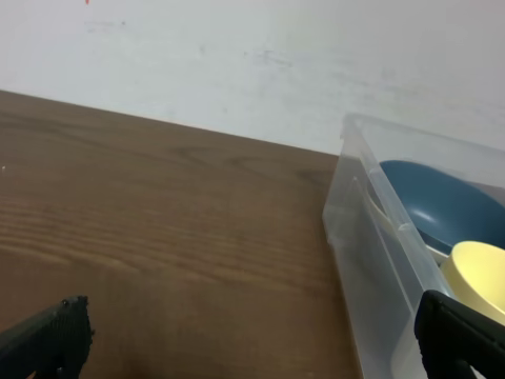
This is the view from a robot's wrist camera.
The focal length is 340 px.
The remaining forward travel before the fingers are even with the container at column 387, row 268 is 0.124 metres.
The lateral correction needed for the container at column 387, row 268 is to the right.
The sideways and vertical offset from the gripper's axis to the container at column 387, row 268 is 0.102 metres right and 0.086 metres down.
